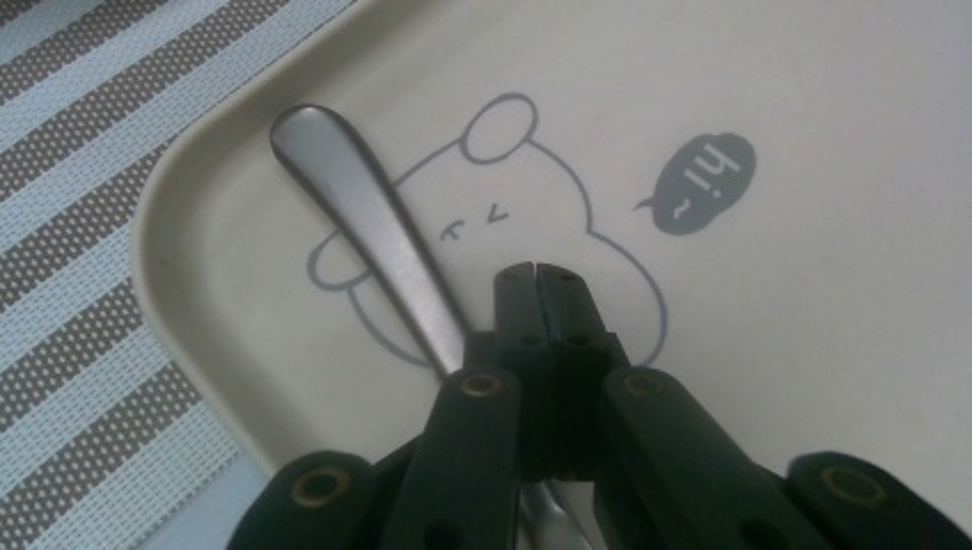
The dark speech bubble measures 18 mm across.
The dark speech bubble is at a depth of 121 mm.
